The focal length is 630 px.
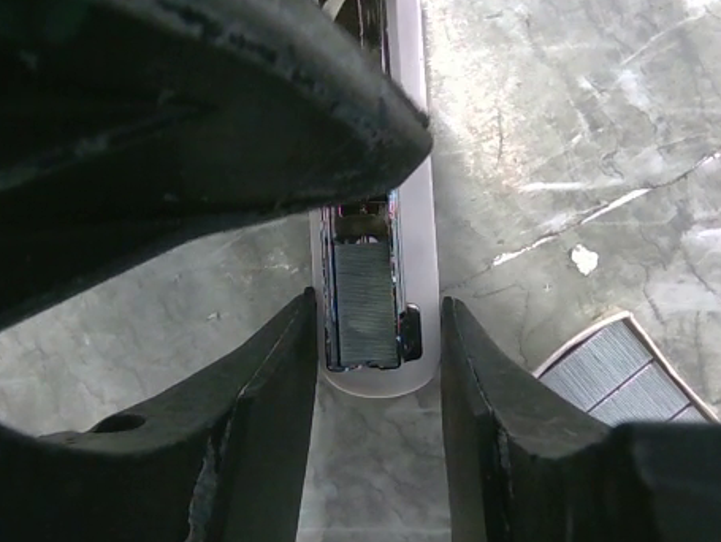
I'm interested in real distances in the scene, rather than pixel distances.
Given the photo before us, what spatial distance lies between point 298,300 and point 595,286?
0.070 m

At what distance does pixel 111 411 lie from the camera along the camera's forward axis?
168 millimetres

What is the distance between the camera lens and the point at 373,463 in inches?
6.14

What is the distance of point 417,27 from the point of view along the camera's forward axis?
0.476 feet

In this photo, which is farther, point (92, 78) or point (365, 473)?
point (365, 473)

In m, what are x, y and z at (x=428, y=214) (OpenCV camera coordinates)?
(0.016, -0.014, 0.149)

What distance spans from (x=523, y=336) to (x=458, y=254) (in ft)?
0.083

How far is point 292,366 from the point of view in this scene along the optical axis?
116mm

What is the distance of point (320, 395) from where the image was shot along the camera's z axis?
0.158m

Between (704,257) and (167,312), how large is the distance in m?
0.133

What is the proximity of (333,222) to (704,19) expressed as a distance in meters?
0.101

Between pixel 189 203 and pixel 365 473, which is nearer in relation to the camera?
pixel 189 203

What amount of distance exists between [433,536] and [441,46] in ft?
0.394

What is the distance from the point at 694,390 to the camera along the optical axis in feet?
0.468

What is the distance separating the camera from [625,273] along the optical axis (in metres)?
0.145

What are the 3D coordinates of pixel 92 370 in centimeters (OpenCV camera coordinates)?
(-7.0, 2.6, 16.9)

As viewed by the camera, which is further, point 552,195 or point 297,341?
point 552,195

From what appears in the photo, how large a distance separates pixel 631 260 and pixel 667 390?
0.031 metres

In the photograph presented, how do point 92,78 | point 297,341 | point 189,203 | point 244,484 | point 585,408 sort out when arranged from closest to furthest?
1. point 92,78
2. point 189,203
3. point 244,484
4. point 297,341
5. point 585,408

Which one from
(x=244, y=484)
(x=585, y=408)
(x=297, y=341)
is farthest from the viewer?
(x=585, y=408)

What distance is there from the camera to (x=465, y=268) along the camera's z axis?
15.2 cm

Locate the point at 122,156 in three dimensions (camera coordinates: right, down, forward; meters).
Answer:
(-0.019, -0.009, 0.051)

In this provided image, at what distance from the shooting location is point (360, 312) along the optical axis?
142mm
